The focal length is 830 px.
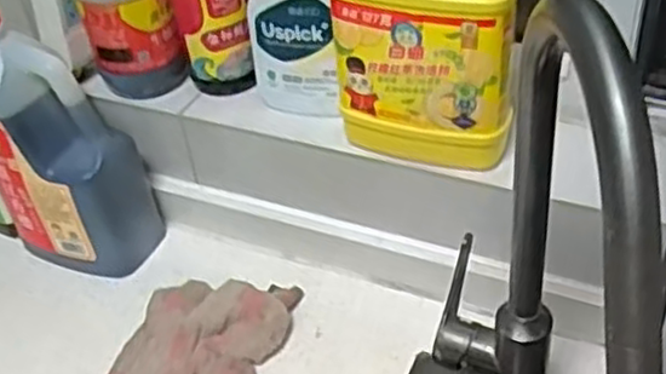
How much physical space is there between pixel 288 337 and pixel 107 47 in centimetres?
32.2

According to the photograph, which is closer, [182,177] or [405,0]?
[405,0]

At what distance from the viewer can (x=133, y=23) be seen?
2.533ft

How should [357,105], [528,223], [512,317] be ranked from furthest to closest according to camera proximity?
[357,105] > [512,317] > [528,223]

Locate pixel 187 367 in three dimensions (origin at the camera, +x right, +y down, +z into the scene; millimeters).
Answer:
(-125, 156, 717)

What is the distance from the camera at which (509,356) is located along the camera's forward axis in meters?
0.615

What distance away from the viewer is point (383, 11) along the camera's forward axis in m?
0.626

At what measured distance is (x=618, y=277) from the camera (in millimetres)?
324

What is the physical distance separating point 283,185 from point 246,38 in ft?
0.518

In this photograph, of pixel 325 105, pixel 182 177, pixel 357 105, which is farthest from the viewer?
pixel 182 177

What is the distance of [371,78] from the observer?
0.670 meters

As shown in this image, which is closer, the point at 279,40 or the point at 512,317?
the point at 512,317

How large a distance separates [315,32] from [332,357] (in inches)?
11.38

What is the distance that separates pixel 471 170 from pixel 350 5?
6.68 inches

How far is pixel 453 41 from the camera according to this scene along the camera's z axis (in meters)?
0.616

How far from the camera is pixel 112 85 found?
2.706 ft

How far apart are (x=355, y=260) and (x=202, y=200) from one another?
171mm

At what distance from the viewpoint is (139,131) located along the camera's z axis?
0.835 meters

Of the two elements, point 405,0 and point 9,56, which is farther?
point 9,56

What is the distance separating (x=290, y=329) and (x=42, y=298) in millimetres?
261

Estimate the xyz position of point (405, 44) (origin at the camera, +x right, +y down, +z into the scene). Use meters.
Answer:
(0.055, -0.109, 0.633)

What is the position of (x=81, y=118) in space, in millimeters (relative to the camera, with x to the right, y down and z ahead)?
(-221, -61, 746)

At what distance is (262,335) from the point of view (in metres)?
0.733
